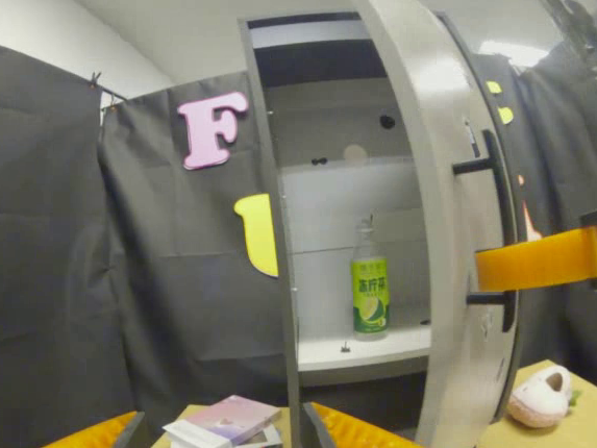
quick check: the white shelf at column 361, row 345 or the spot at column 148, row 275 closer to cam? The white shelf at column 361, row 345, it seems.
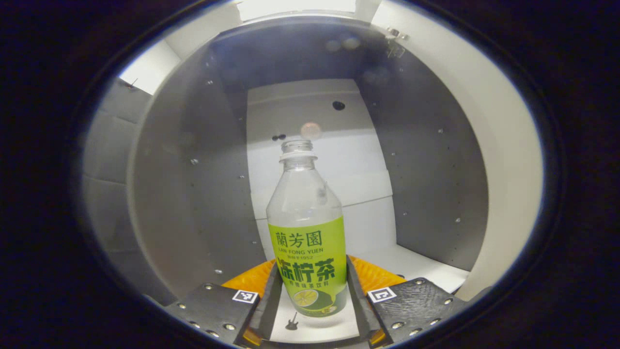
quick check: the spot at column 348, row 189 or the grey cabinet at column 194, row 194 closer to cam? The grey cabinet at column 194, row 194, it seems.
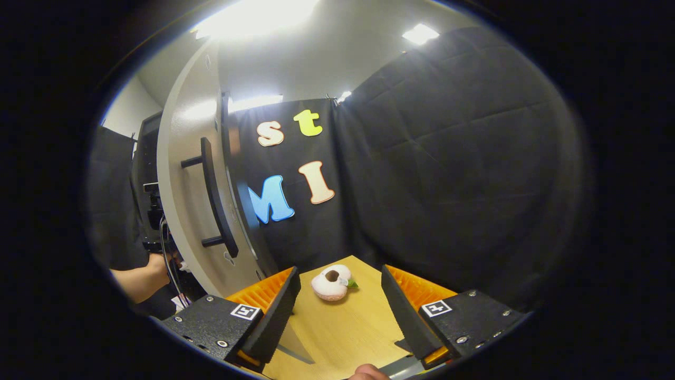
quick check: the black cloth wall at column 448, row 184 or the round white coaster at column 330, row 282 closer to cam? The round white coaster, it seems.
